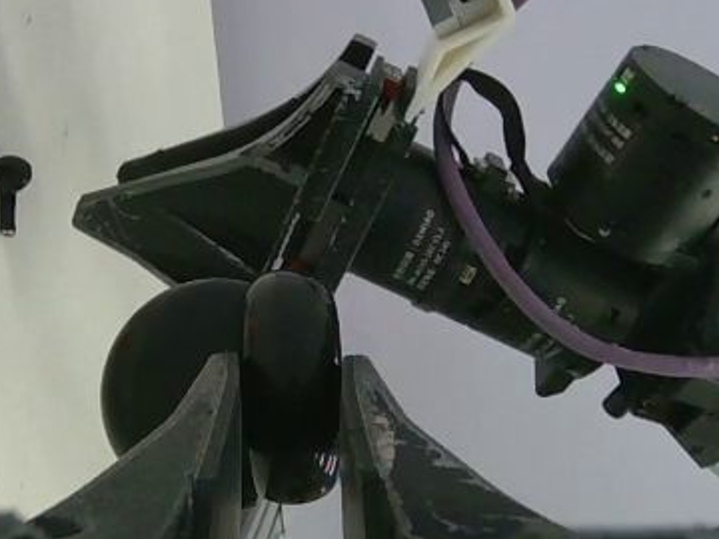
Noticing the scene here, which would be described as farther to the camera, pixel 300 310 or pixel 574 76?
pixel 574 76

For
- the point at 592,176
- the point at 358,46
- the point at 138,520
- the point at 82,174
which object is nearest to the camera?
the point at 138,520

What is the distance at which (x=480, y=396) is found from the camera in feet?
2.708

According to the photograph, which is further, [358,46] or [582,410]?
[582,410]

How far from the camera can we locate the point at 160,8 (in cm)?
55.9

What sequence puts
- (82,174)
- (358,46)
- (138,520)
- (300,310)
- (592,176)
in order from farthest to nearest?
(82,174), (358,46), (592,176), (300,310), (138,520)

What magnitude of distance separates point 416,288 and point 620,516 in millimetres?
643

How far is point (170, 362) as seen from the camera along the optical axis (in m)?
0.162

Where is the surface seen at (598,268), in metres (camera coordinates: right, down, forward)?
(0.086, 0.000, 0.288)

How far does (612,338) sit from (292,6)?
0.590 m

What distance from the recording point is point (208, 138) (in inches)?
12.93

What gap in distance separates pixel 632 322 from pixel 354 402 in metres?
0.206

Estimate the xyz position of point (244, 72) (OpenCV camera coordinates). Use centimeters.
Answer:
(-11.9, -20.3, 79.5)

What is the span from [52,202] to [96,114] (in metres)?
0.081

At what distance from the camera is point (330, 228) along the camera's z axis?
274mm

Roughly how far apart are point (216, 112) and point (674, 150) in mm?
526

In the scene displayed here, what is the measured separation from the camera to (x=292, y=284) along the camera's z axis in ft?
0.496

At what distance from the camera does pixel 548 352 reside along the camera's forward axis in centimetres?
29.6

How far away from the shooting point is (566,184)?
0.930 ft

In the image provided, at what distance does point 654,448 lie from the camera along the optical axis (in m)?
0.816

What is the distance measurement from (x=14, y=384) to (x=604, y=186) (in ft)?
0.794

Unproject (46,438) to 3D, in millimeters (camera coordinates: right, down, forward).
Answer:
(-140, 75, 338)

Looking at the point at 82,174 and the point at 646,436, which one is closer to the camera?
the point at 82,174
